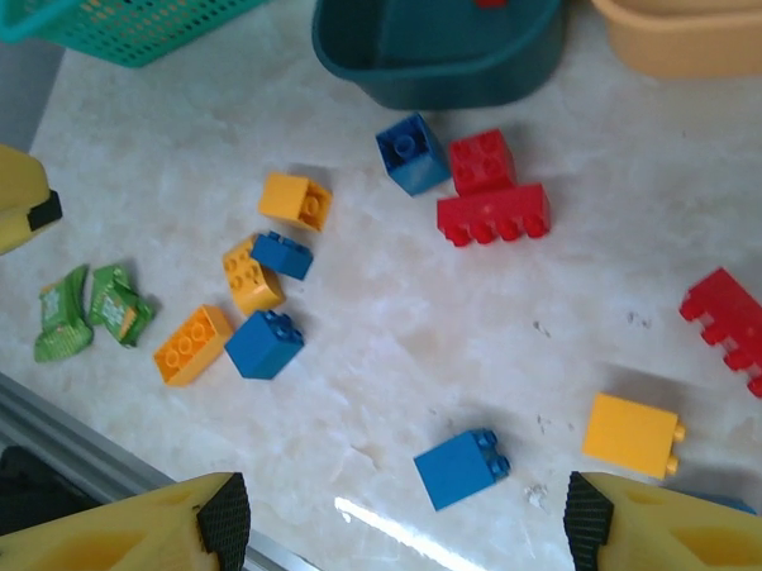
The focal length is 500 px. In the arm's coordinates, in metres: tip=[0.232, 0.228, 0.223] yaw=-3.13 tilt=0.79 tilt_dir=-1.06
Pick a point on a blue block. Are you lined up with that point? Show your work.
Blue block: pixel (465, 465)
Where the gripper would land if lowered vertically: (566, 445)
Gap right in the picture ≈ -0.050 m
Gap up in the picture ≈ -0.009 m
Picture right, in the arm's axes = (cos(yaw), sin(yaw)) = (cos(-3.13), sin(-3.13)) = (-1.000, -0.012)
Picture up, in the arm's axes = (-sin(yaw), cos(yaw)) = (0.012, -1.000)
Move = gap right × picture right + gap up × picture up = -0.050 × (-1.000, -0.012) + (-0.009) × (0.012, -1.000) = (0.050, 0.010) m
Target = tip + move = (0.232, 0.228) + (0.050, 0.010) = (0.282, 0.238) m
Distance to move = √(0.050² + 0.010²) = 0.051 m
Lined up (within 0.02 m)? 0.051 ≥ 0.02, so no
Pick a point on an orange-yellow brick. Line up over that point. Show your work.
Orange-yellow brick: pixel (630, 436)
Where the gripper would land if lowered vertically: (566, 445)
Gap right in the picture ≈ 0.035 m
Gap up in the picture ≈ 0.007 m
Picture right, in the arm's axes = (cos(yaw), sin(yaw)) = (cos(-3.13), sin(-3.13)) = (-1.000, -0.012)
Picture up, in the arm's axes = (-sin(yaw), cos(yaw)) = (0.012, -1.000)
Move = gap right × picture right + gap up × picture up = 0.035 × (-1.000, -0.012) + 0.007 × (0.012, -1.000) = (-0.035, -0.007) m
Target = tip + move = (0.232, 0.228) + (-0.035, -0.007) = (0.197, 0.221) m
Distance to move = √((-0.035)² + (-0.007)²) = 0.036 m
Lined up before the move (within 0.02 m)? 0.036 ≥ 0.02, so no
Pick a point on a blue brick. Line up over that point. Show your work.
Blue brick: pixel (268, 341)
Where the gripper would land if lowered vertically: (566, 445)
Gap right in the picture ≈ -0.186 m
Gap up in the picture ≈ 0.068 m
Picture right, in the arm's axes = (cos(yaw), sin(yaw)) = (cos(-3.13), sin(-3.13)) = (-1.000, -0.012)
Picture up, in the arm's axes = (-sin(yaw), cos(yaw)) = (0.012, -1.000)
Move = gap right × picture right + gap up × picture up = -0.186 × (-1.000, -0.012) + 0.068 × (0.012, -1.000) = (0.187, -0.066) m
Target = tip + move = (0.232, 0.228) + (0.187, -0.066) = (0.419, 0.162) m
Distance to move = √(0.187² + (-0.066)²) = 0.198 m
Lined up before the move (within 0.02 m)? 0.198 ≥ 0.02, so no
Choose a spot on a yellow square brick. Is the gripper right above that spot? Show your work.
Yellow square brick: pixel (296, 201)
Where the gripper would land if lowered vertically: (566, 445)
Gap right in the picture ≈ -0.167 m
Gap up in the picture ≈ 0.166 m
Picture right, in the arm's axes = (cos(yaw), sin(yaw)) = (cos(-3.13), sin(-3.13)) = (-1.000, -0.012)
Picture up, in the arm's axes = (-sin(yaw), cos(yaw)) = (0.012, -1.000)
Move = gap right × picture right + gap up × picture up = -0.167 × (-1.000, -0.012) + 0.166 × (0.012, -1.000) = (0.169, -0.164) m
Target = tip + move = (0.232, 0.228) + (0.169, -0.164) = (0.401, 0.064) m
Distance to move = √(0.169² + (-0.164)²) = 0.235 m
Lined up (within 0.02 m)? 0.235 ≥ 0.02, so no
